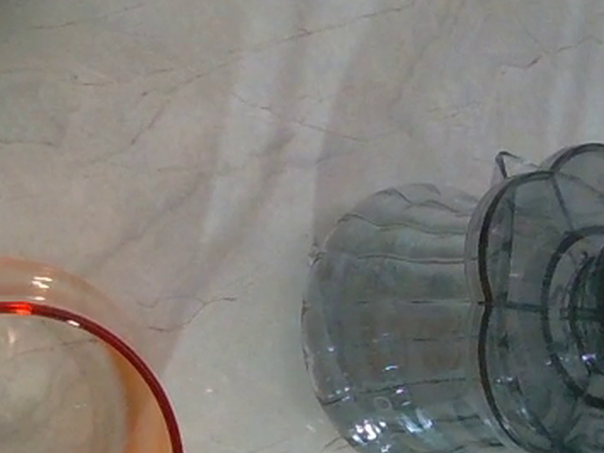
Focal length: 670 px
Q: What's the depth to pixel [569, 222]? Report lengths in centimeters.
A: 18.6 centimeters
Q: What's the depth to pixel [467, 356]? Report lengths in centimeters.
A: 17.4 centimeters
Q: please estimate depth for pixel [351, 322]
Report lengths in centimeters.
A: 22.5 centimeters
